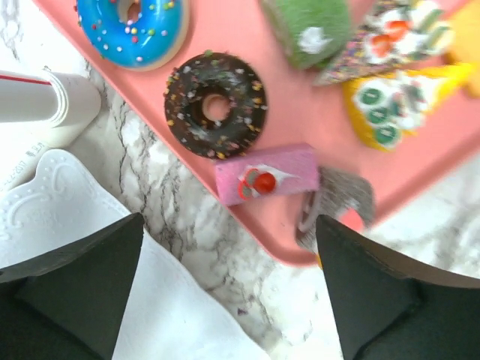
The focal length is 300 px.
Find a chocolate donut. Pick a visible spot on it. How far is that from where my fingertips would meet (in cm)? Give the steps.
Where the fingertips would meet: at (229, 221), depth ≈ 14.9 cm
Chocolate donut: at (211, 74), depth ≈ 17.4 cm
Ahead = object depth - fingertip depth = 17.4 - 14.9 = 2.5 cm
Right of the fingertips ≈ -1.2 cm
Down from the fingertips ≈ -8.4 cm
Straight-line distance = √(ahead² + right² + down²) = √(2.5² + (-1.2)² + (-8.4)²) = 8.8 cm
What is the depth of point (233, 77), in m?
0.174
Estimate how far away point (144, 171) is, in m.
0.228
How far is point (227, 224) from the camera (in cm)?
23.6
